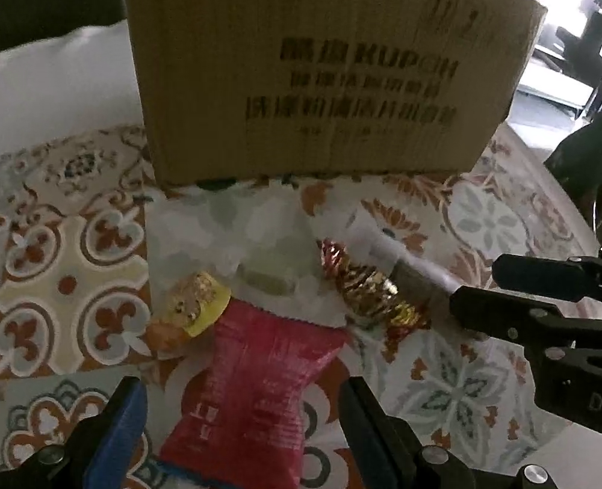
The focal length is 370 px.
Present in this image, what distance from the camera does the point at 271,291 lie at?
0.18m

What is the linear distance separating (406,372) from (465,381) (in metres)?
0.04

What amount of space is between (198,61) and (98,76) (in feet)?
0.76

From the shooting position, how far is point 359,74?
0.18 metres

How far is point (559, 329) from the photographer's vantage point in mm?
99

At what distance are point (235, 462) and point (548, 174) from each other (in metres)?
0.37

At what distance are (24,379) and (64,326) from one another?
0.03 meters

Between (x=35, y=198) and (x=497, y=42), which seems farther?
(x=35, y=198)

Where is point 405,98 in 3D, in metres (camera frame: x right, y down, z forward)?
(0.062, -0.085, 0.197)

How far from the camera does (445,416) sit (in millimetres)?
156

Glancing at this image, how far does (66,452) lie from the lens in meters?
0.06

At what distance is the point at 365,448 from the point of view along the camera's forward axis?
0.286 ft

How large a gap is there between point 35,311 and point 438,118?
257 millimetres

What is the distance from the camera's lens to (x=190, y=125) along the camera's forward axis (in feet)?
0.59

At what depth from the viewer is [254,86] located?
0.17m

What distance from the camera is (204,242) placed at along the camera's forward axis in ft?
0.64

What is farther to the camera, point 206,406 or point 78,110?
point 78,110

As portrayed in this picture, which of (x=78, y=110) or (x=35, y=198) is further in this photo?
(x=78, y=110)

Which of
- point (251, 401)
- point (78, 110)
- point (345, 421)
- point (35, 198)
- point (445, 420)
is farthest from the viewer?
point (78, 110)

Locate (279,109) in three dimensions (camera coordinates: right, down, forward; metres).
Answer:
(-0.009, -0.072, 0.187)

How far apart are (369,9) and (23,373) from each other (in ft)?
0.78

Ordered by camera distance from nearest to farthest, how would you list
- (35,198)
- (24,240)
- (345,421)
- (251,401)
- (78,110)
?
1. (345,421)
2. (251,401)
3. (24,240)
4. (35,198)
5. (78,110)

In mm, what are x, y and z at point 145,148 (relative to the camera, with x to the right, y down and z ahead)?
(-106, -70, 238)
